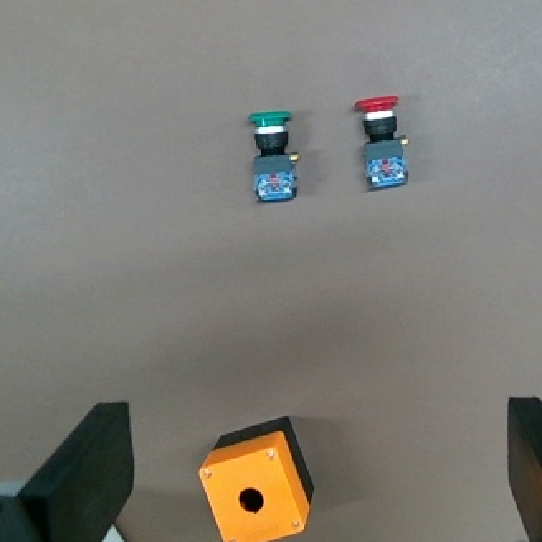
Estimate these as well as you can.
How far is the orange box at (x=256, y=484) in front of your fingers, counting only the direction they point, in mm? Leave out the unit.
354

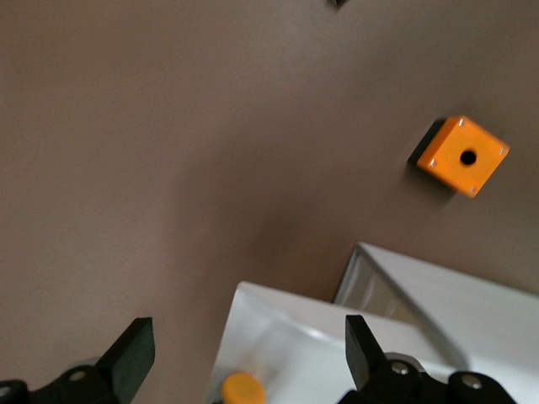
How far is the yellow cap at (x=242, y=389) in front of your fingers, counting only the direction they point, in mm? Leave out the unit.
99

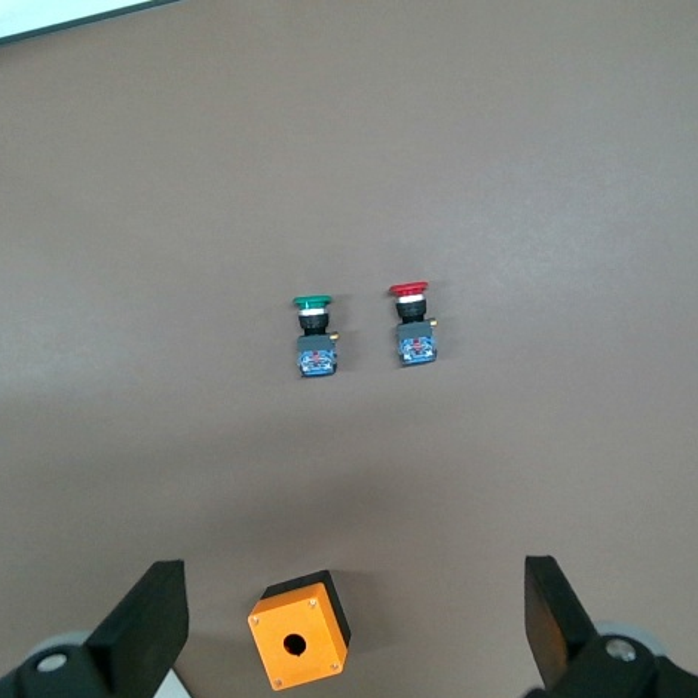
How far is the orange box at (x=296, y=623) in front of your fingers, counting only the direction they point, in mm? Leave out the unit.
355

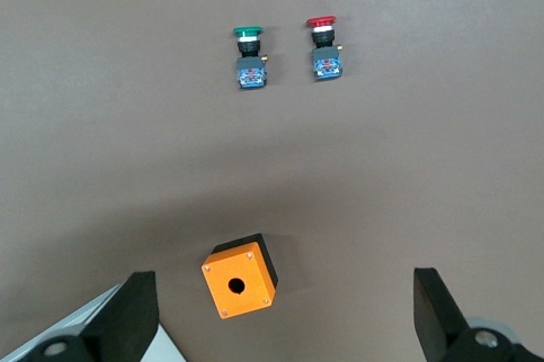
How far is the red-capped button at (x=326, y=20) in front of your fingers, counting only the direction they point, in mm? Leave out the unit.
402

